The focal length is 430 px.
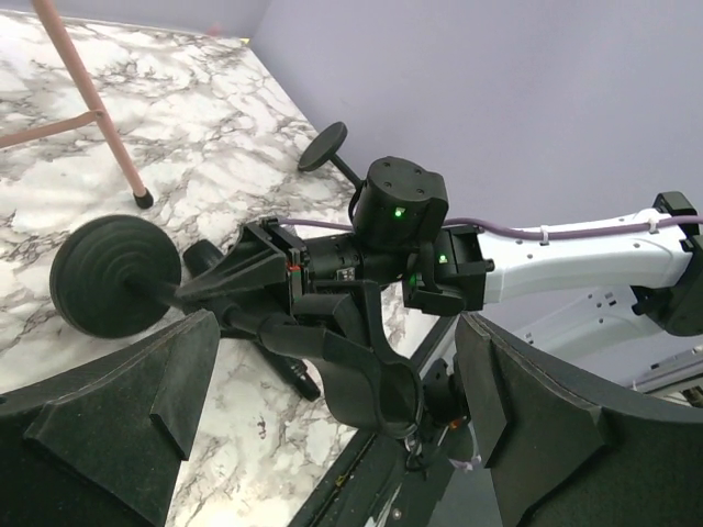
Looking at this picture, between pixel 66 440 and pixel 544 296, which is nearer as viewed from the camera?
pixel 66 440

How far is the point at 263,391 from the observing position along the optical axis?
501 millimetres

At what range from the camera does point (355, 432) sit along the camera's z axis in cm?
55.6

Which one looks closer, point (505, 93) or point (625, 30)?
point (625, 30)

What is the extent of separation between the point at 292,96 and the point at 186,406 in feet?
3.014

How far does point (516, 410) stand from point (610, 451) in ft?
0.115

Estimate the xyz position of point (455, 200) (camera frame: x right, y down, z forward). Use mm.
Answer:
(197, -135, 846)

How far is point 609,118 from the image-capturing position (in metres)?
0.680

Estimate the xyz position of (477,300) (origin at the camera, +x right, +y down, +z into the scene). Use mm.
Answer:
(114, 29, 403)

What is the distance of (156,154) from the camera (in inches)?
23.13

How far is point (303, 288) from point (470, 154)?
0.581 meters

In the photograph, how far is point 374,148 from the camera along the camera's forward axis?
2.930 ft

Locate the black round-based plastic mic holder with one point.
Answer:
(115,275)

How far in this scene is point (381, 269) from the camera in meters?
0.394

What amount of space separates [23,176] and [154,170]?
0.149 m

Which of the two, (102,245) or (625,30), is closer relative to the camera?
(102,245)

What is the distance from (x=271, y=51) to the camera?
931 millimetres

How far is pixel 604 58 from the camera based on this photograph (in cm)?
65.7
